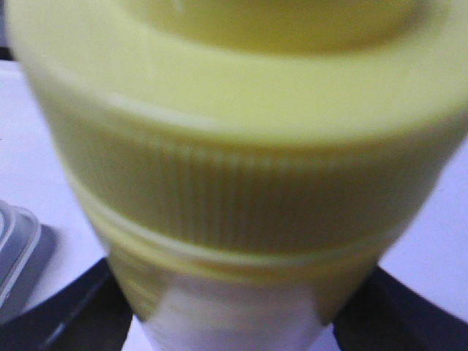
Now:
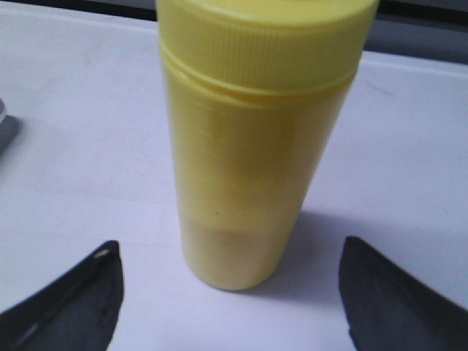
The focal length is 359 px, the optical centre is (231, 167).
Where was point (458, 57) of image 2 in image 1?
out of view
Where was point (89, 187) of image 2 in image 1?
hidden
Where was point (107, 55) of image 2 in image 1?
hidden
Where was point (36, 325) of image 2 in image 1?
on the gripper
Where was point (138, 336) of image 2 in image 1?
out of view
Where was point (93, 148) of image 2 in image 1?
hidden
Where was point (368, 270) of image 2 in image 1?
on the gripper
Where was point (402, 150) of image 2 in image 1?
out of view
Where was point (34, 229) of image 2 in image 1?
out of view
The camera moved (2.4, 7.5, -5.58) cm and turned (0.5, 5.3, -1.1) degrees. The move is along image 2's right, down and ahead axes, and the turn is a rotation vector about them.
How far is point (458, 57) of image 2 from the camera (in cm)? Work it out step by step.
In image 1: out of view, so can't triangulate
Estimated depth: about 37.4 cm
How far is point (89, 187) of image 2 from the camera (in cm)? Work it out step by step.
In image 1: hidden, so can't triangulate
Estimated depth: about 24.7 cm
